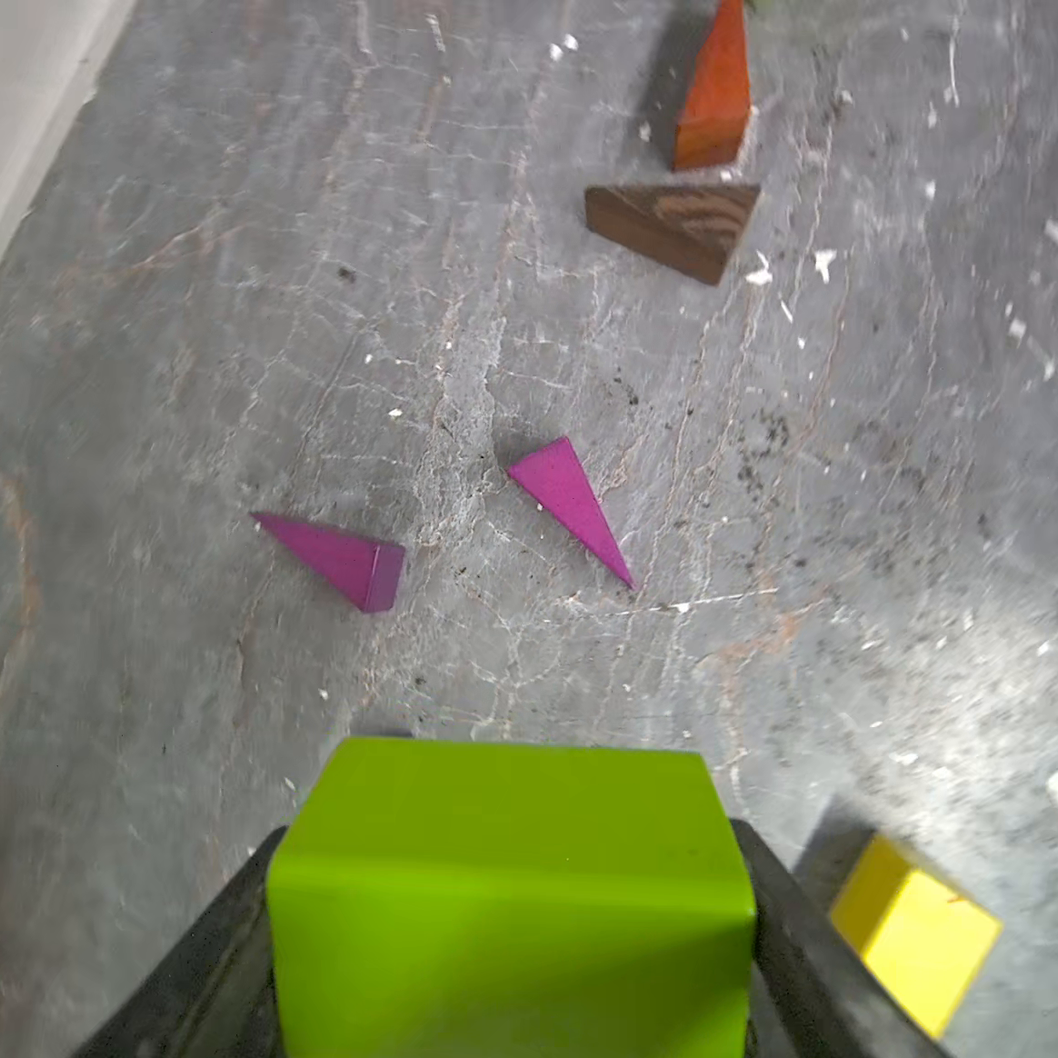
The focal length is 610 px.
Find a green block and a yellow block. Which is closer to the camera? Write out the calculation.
Green block: pixel (514, 895), depth ≈ 7.3 cm
Yellow block: pixel (920, 933), depth ≈ 19.3 cm
Comparison: 7.3 < 19.3
Closer: green block
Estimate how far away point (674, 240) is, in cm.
22.9
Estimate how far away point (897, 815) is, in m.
0.222
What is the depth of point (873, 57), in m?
0.241
